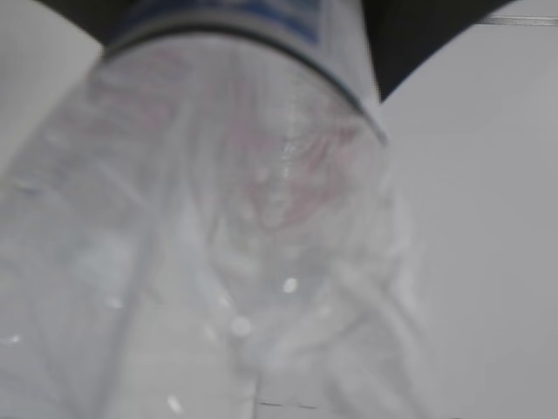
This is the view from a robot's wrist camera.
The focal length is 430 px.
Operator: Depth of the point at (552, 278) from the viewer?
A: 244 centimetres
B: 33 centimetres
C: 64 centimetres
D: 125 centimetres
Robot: B
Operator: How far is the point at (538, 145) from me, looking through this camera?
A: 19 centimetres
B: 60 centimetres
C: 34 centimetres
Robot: C
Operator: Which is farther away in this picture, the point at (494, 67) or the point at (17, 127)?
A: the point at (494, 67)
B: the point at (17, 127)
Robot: A
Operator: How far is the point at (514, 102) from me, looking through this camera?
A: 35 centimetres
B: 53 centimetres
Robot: A
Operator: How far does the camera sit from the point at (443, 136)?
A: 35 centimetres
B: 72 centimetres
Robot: A
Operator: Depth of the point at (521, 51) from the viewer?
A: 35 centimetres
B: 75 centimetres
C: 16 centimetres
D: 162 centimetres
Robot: A
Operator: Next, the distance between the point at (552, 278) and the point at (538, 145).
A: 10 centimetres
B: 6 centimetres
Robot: A
